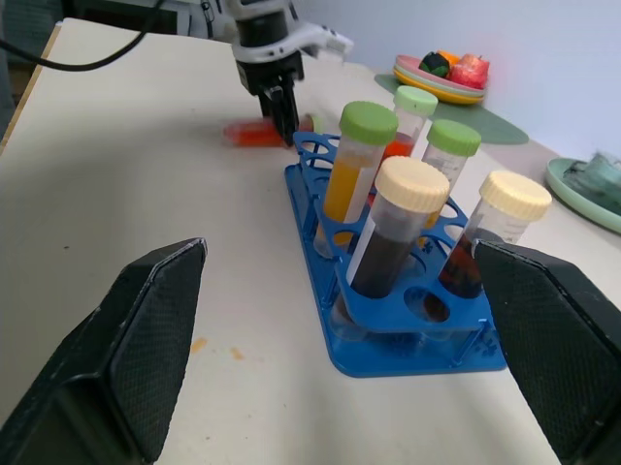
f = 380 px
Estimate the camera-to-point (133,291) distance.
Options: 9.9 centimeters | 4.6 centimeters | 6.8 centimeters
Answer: 6.8 centimeters
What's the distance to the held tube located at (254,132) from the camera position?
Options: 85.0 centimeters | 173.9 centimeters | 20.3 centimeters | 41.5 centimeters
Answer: 41.5 centimeters
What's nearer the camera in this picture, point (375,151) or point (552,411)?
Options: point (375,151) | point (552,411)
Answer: point (552,411)
